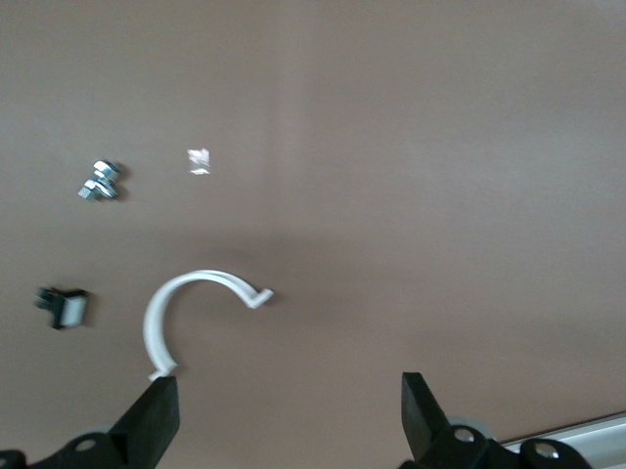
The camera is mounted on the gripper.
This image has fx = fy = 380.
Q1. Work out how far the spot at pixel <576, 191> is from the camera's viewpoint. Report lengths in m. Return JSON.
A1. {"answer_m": 0.438}

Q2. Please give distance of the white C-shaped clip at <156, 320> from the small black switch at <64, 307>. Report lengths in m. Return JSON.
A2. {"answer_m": 0.119}

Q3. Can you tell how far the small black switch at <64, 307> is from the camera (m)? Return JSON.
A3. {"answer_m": 0.490}

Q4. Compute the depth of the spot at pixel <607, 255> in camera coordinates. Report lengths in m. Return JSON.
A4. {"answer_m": 0.442}

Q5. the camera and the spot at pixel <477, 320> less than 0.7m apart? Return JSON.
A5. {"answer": true}

